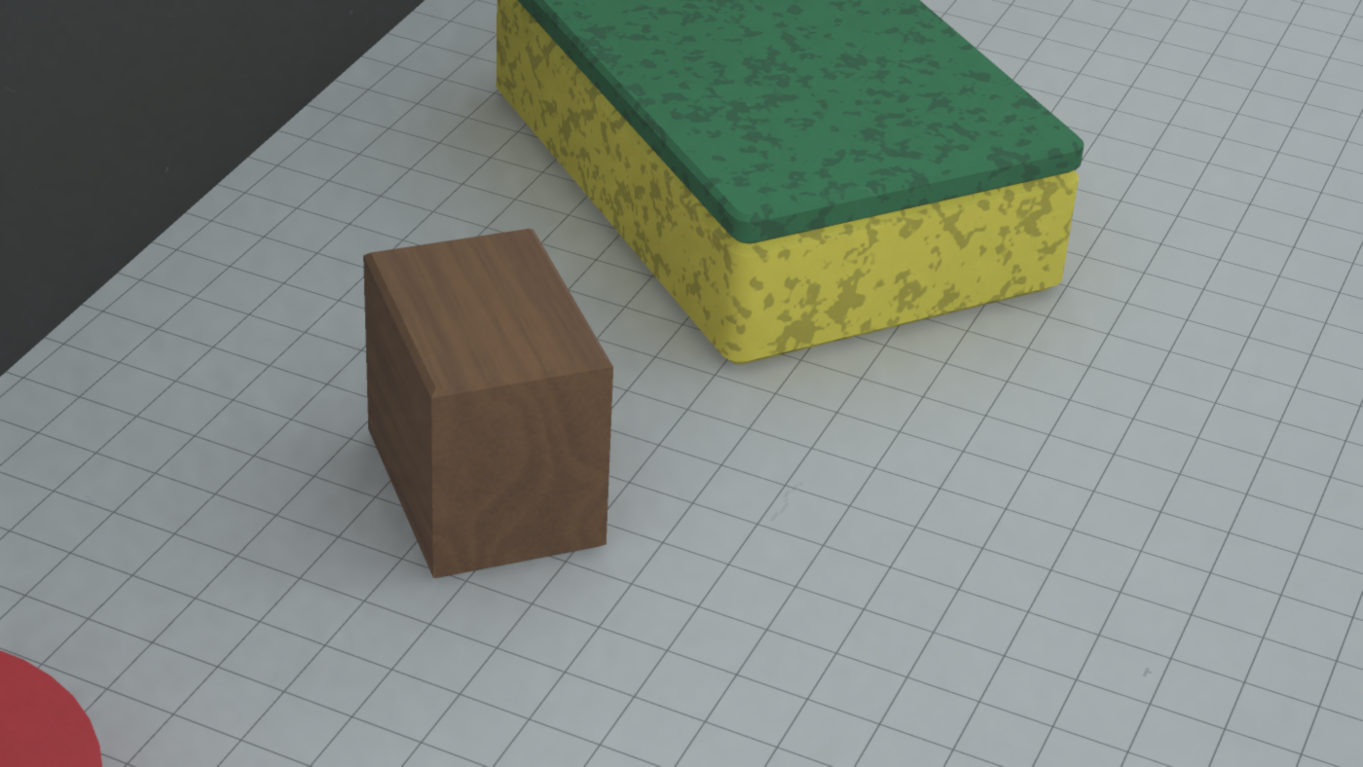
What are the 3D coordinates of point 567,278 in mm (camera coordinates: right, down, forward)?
(-21, -20, 476)

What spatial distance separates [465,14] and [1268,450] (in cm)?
21.2

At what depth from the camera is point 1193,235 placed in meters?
0.499

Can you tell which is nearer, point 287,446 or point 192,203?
point 287,446

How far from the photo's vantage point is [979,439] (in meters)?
0.441

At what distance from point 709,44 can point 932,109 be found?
46 mm

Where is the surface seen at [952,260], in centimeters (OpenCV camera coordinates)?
(4.9, -2.2, 46.2)

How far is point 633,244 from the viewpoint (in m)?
0.480

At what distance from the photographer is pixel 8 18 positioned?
1.363ft

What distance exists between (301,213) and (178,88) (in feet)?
0.113

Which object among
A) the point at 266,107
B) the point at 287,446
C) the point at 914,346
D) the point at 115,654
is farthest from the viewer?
the point at 266,107

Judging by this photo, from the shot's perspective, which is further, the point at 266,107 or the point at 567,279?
the point at 266,107

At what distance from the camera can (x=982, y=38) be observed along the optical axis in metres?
0.562

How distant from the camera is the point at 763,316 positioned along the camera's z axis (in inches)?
17.67

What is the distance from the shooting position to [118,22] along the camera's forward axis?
447mm

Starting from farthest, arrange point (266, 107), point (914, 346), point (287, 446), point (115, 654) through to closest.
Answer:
1. point (266, 107)
2. point (914, 346)
3. point (287, 446)
4. point (115, 654)

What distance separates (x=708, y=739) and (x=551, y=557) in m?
0.048

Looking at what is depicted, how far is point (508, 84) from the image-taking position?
20.55 inches

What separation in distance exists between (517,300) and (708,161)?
62 millimetres

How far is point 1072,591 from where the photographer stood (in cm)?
40.9

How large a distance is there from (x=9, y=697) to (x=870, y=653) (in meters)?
0.130

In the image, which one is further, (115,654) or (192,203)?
(192,203)

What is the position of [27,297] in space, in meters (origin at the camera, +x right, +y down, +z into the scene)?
(-0.114, -0.015, 0.443)
